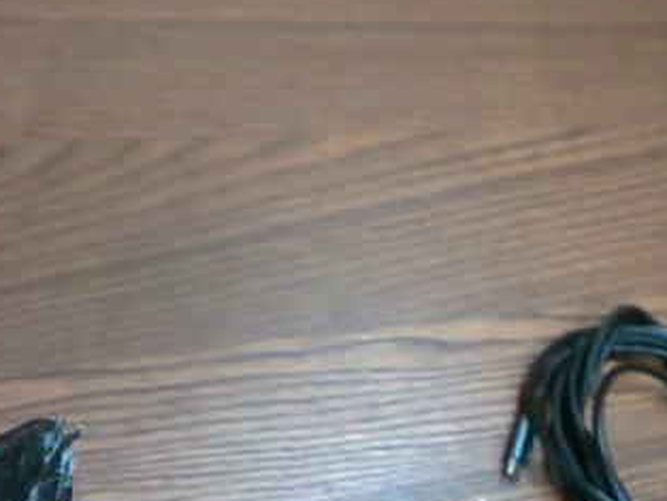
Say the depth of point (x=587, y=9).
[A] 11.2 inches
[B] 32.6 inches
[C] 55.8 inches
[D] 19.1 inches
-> [D]
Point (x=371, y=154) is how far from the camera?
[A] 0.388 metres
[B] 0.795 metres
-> [A]
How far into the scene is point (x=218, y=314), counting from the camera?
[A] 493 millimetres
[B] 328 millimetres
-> [B]
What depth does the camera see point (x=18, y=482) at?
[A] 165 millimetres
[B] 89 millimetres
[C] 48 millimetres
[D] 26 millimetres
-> [B]
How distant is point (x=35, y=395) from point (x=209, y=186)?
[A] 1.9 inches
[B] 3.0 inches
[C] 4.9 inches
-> [C]
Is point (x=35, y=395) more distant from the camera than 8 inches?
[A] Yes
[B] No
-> [A]
